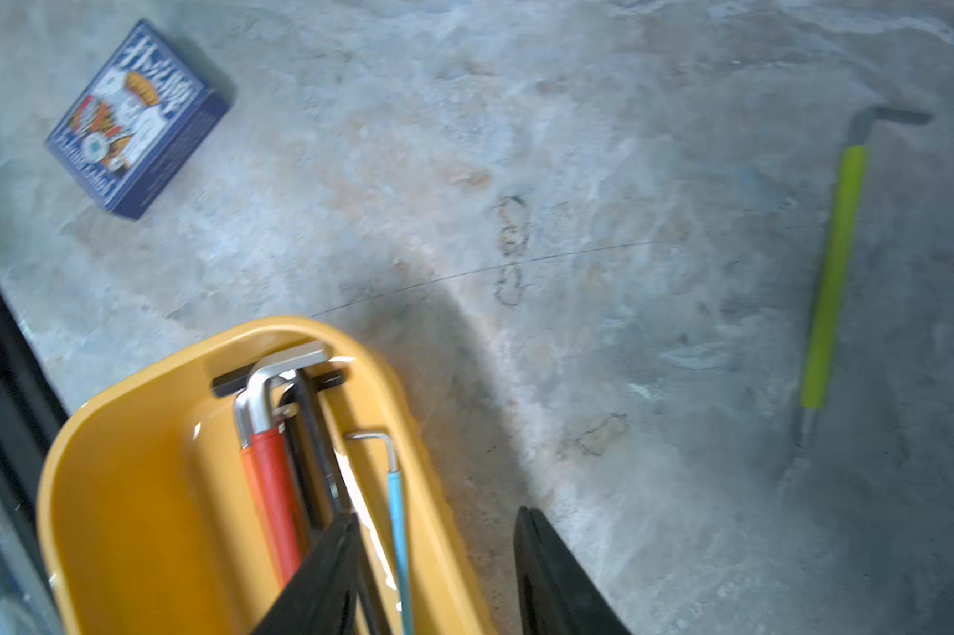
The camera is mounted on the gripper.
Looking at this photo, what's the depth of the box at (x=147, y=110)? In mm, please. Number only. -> 205
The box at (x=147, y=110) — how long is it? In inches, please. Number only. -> 3.4
